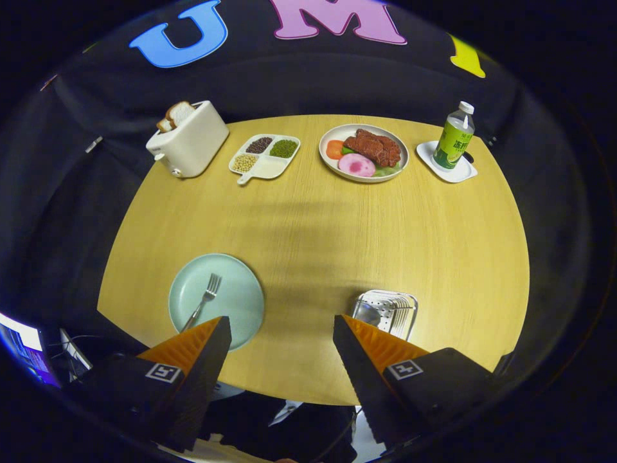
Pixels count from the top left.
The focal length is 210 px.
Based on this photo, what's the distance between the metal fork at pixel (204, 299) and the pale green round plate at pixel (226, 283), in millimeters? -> The distance is about 60 millimeters.
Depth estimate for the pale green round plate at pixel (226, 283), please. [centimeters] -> Approximately 35 centimeters.
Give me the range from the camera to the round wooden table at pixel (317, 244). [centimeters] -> 37 centimeters, roughly.
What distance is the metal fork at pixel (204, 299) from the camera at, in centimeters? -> Around 34 centimeters.
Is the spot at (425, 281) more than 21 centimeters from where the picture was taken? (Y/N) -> Y.
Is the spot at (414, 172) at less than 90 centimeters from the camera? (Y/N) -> Y.
